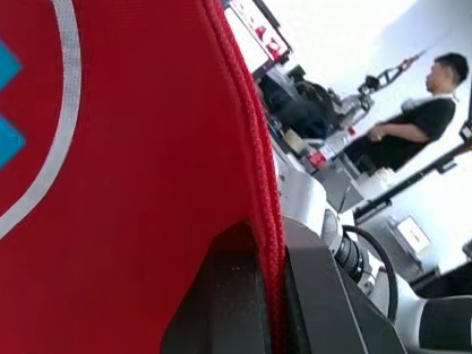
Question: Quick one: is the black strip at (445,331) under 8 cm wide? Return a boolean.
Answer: True

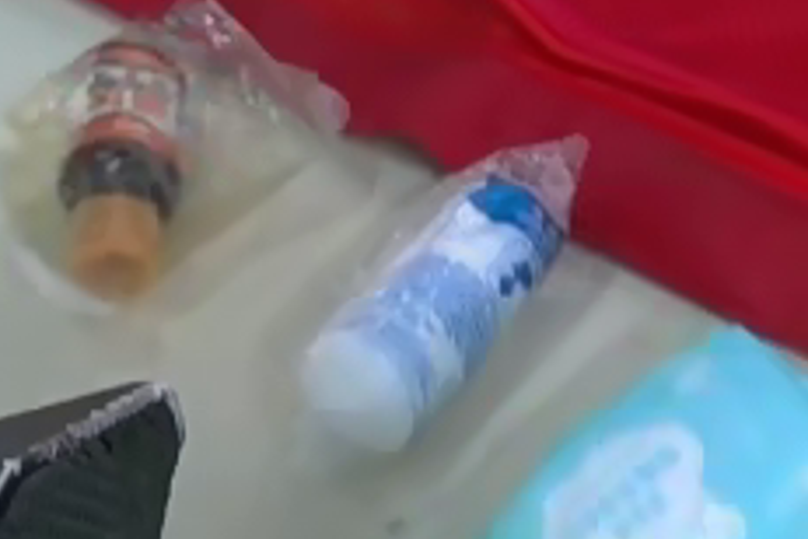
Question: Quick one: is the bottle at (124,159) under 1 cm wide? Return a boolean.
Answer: False

